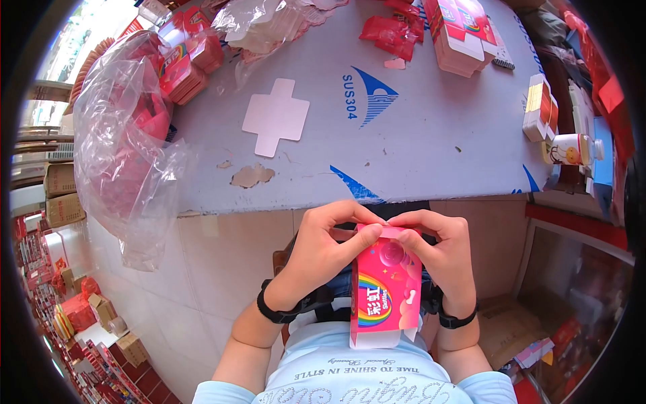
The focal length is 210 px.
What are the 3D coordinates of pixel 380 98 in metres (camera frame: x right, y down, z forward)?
(0.082, -0.158, 0.271)

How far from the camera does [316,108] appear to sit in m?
0.279

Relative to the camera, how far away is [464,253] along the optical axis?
0.170 m

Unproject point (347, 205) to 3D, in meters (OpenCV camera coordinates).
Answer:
(0.022, 0.001, 0.205)

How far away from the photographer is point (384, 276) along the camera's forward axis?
0.203 meters

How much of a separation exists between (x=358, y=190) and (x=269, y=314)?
0.686ft

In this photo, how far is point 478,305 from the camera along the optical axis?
0.862 m

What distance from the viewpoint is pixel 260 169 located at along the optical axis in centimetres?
29.6

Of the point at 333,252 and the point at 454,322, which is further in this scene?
the point at 454,322

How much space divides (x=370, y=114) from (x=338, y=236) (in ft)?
0.586

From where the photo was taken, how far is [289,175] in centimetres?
29.5

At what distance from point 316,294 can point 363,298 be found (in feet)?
0.271

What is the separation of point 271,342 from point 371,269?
0.745 feet

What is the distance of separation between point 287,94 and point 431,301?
374 millimetres

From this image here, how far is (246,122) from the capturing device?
11.22 inches

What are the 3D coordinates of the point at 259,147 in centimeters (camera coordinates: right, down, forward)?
(-9.9, -8.5, 29.0)

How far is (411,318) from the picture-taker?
0.193 metres

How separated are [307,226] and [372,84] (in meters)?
0.231

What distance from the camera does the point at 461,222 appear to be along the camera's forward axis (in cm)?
17.2
